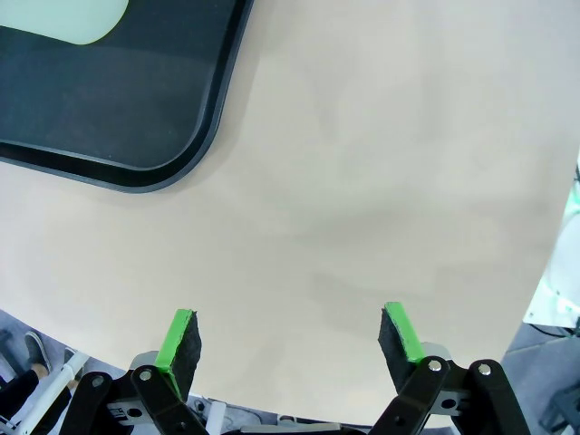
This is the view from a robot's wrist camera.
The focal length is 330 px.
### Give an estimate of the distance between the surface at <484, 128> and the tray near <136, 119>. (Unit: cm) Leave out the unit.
24.8

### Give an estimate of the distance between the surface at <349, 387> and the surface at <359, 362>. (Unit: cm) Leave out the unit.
2.7

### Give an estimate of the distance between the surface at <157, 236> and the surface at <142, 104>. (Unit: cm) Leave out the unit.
9.3

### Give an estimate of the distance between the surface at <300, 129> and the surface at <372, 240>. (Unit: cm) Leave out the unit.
9.0

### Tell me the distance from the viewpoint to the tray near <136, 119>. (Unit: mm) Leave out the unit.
201

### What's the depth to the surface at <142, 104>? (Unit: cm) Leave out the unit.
19.9

